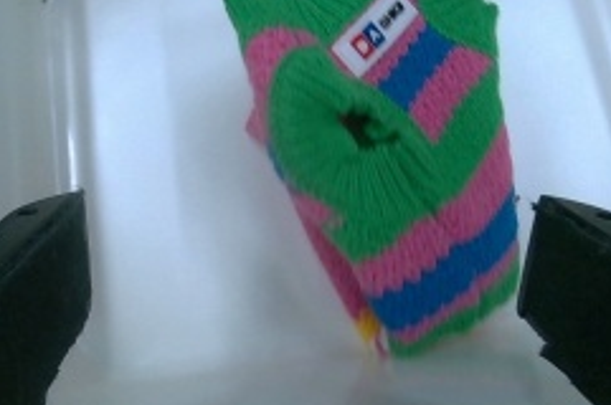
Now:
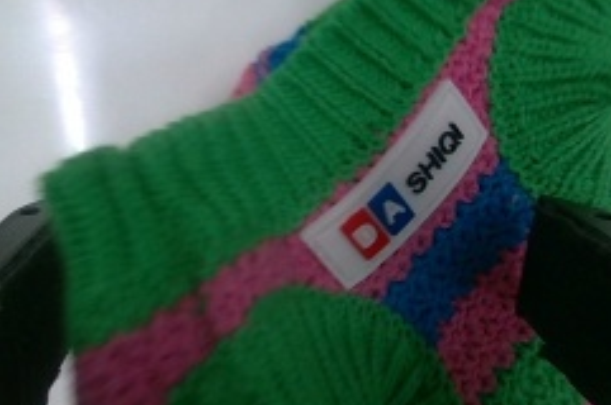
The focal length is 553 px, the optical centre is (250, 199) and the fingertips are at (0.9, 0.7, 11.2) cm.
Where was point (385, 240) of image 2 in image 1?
[372, 50]
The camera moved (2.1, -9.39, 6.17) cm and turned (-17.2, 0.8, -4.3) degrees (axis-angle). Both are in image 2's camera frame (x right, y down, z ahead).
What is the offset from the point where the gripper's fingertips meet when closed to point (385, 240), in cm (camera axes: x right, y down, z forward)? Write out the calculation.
In image 1: (372, 50)
Lens distortion: small
With the camera's turn undone = (372, 50) rotated by (17.2, -0.8, 4.3) degrees = (399, -138)
Disparity in y = -138 - 240 = -378 px
Pixels from centre = -138 - 199 = -337 px
Depth = (focal length * move down - pixels from centre * move ahead) / disparity = (553 * (-9.39) - (-337) * 6.17) / (-378) = (-5192.67 - (-2079.29)) / (-378) = -3113.38 / (-378) = 8.2 cm
Right of the camera = (x - centre x) * depth / focal length = (385 - 250) * 8.2 / 553 = 2.0 cm
Down from the camera = (y - centre y) * depth / focal length = (240 - 199) * 8.2 / 553 = 0.6 cm
Offset = (right, down, depth) - fingertips = (2.0, 0.6, 8.2) - (0.9, 0.7, 11.2) = (1.1, -0.1, -3.0) cm
Between the fingers? maybe
